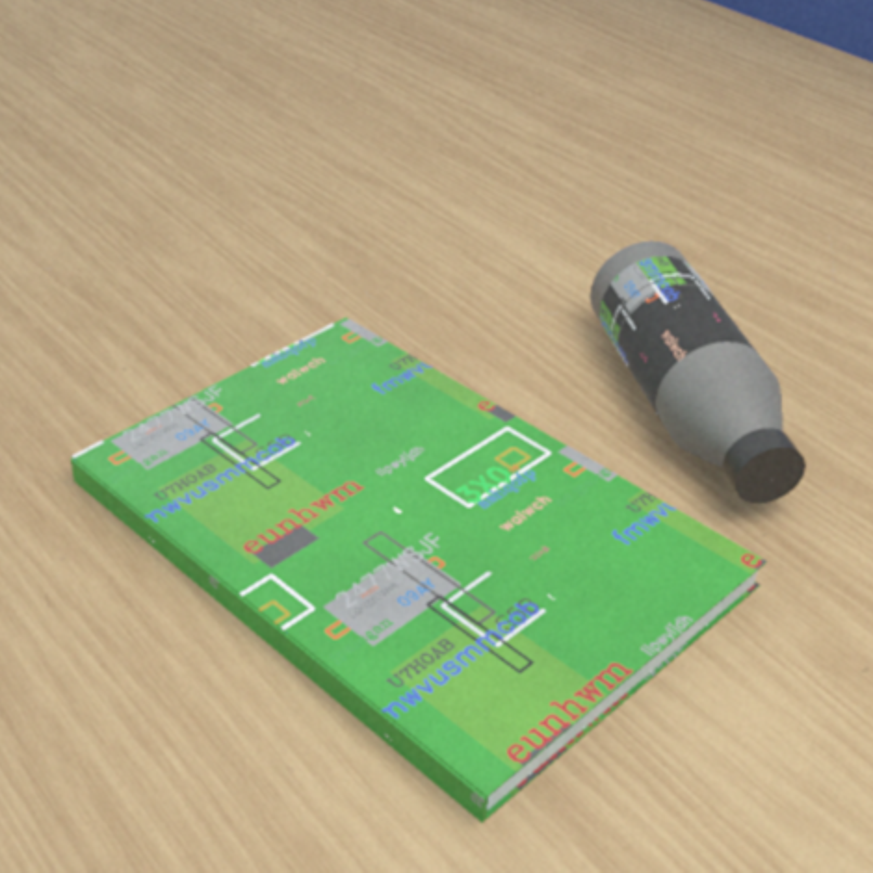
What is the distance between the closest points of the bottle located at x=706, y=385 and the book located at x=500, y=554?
22 mm
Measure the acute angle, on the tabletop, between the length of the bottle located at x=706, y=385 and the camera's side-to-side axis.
76°
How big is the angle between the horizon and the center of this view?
38°
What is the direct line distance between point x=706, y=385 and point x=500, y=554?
121 mm
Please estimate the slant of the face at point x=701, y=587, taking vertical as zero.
90°
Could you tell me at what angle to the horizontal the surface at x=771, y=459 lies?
89°
